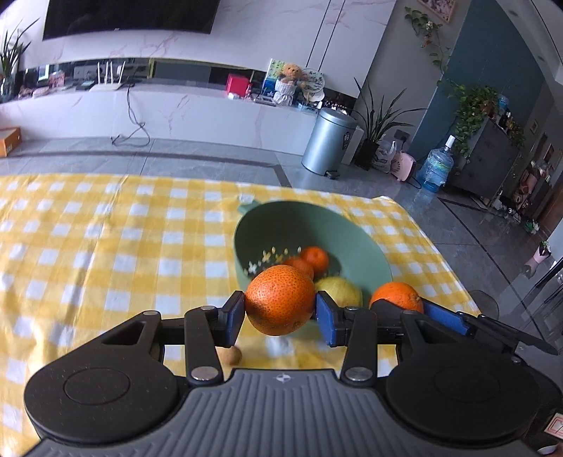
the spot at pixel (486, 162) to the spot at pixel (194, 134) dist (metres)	2.97
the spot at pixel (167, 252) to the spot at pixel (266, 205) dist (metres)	0.15
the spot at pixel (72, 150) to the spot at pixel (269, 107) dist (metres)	1.25
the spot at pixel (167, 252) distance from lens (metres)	0.34
